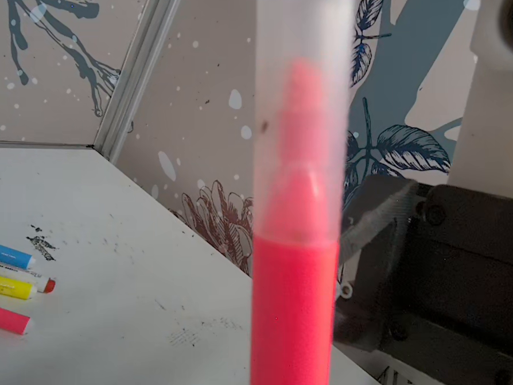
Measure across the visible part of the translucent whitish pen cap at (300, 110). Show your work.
Real size: about 1.4 cm
Edges: (255, 110), (346, 112)
Size in the image = sqrt((346 - 255)^2 + (112 - 110)^2) = 91 px
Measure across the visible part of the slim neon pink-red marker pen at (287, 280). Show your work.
Real size: about 1.4 cm
Edges: (253, 280), (336, 281)
Size in the image = sqrt((336 - 253)^2 + (281 - 280)^2) = 83 px
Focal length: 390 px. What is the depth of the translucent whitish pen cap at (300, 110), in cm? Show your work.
Distance from the camera = focal length * real size / size in the image = 390 * 1.4 / 91 = 6.0 cm
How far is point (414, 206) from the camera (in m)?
0.154
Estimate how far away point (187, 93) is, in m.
0.775
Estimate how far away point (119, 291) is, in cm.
49.7
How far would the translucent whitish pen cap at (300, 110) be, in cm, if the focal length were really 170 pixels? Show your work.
Distance from the camera = focal length * real size / size in the image = 170 * 1.4 / 91 = 2.6 cm
